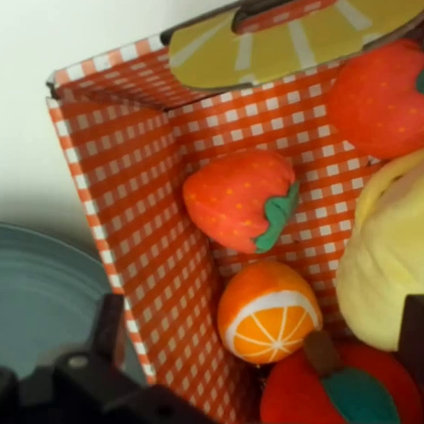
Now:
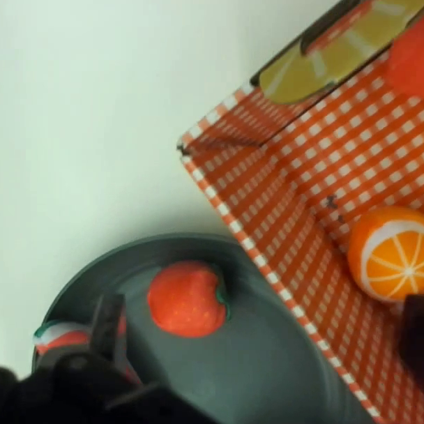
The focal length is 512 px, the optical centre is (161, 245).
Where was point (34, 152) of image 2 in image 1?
out of view
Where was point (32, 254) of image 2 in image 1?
out of view
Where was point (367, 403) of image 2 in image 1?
out of view
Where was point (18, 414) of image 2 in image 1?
on the gripper
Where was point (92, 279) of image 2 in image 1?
out of view
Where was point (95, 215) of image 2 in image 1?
out of view
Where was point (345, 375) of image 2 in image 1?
out of view
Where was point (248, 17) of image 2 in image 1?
out of view
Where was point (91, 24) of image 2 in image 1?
out of view
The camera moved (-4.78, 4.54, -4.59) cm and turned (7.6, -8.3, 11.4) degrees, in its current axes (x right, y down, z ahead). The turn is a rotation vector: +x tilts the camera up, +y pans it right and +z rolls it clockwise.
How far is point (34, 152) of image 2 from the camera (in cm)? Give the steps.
Match in image 1: out of view, so can't triangulate
Estimated depth: about 38.7 cm
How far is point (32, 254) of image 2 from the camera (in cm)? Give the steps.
Match in image 1: out of view, so can't triangulate
Estimated depth: about 41.0 cm
